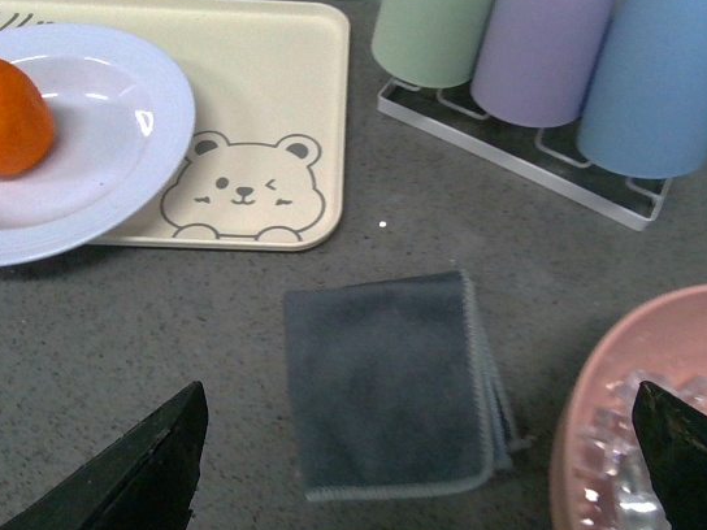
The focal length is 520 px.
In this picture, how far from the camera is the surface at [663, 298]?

About 22.2 cm

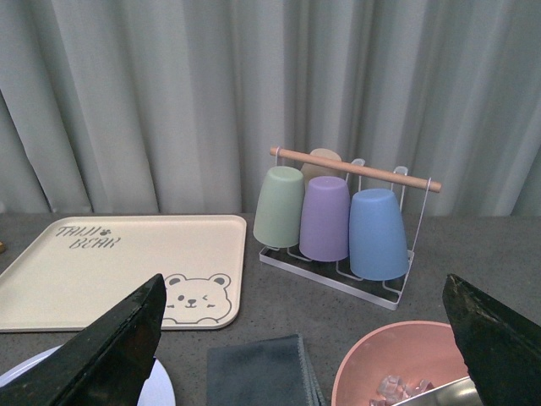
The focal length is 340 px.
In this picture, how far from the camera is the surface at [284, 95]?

About 59.3 cm

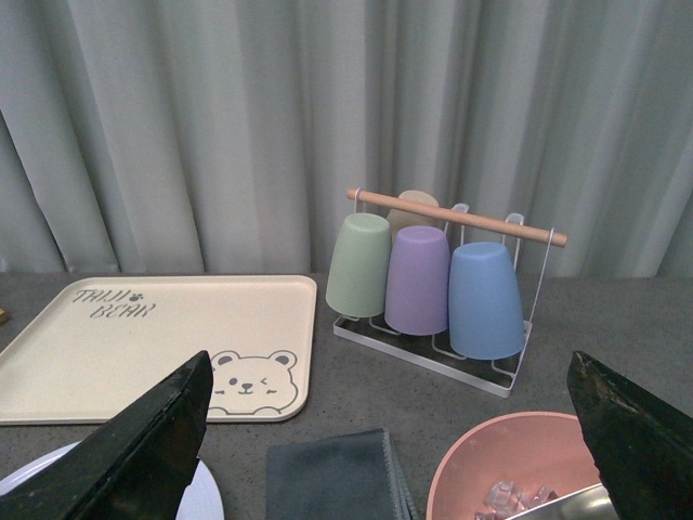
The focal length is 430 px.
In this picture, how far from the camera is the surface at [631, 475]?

About 8.1 cm

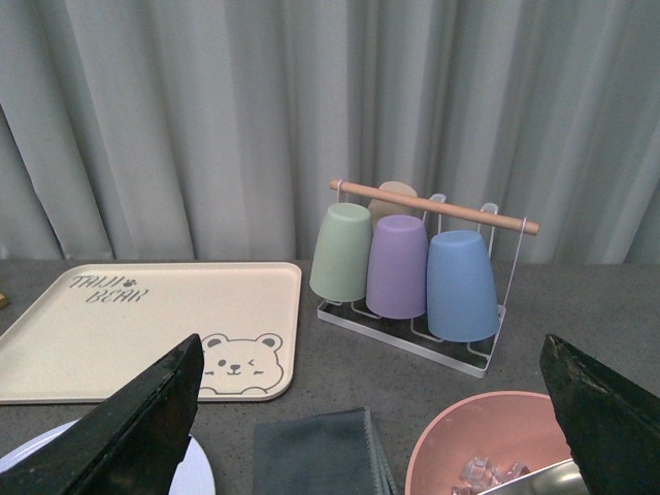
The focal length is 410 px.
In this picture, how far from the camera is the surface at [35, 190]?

About 63.3 cm

